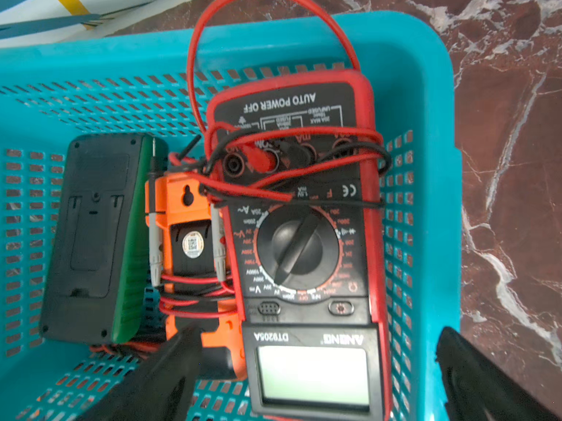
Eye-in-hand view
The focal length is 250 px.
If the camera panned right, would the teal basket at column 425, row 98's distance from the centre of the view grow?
No

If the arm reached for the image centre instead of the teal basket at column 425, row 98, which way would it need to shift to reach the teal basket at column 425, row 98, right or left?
Right

